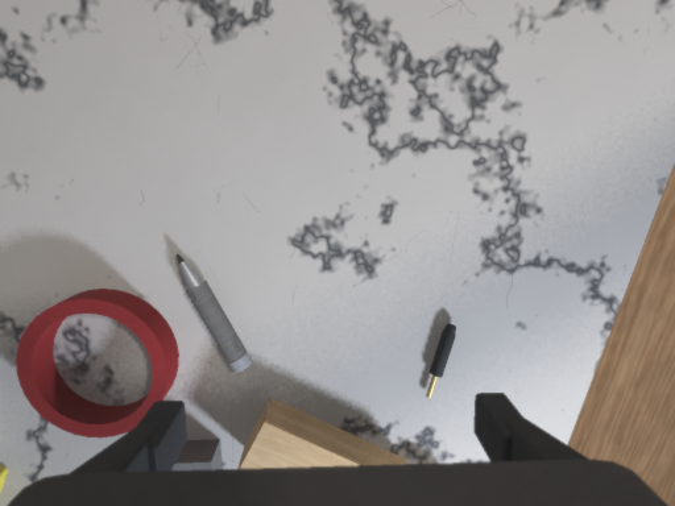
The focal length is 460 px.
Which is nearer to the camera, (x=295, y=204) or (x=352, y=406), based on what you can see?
(x=295, y=204)

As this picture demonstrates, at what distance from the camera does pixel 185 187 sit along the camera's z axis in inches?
11.77

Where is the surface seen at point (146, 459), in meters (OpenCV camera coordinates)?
(-0.042, 0.045, 0.101)

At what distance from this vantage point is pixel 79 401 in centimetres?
32.0

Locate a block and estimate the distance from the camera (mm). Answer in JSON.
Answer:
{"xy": [306, 443], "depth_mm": 300}

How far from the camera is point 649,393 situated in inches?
53.51

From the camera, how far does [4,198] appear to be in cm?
29.7

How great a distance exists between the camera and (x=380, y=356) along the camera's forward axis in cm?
32.4

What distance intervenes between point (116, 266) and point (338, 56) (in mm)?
198

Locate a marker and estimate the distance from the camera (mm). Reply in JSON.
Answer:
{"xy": [214, 318], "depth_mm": 301}

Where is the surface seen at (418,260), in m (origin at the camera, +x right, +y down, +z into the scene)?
(0.055, 0.005, 0.312)

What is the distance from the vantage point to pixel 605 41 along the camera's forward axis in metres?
0.29

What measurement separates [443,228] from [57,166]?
25.2 cm

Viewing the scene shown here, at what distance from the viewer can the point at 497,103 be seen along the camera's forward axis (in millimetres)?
294

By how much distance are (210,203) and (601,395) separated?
1.43 metres

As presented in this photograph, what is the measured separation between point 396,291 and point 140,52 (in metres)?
0.22

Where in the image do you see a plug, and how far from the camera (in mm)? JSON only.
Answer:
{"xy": [440, 356], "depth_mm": 316}

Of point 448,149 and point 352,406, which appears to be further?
point 352,406

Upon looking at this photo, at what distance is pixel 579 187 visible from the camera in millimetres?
305
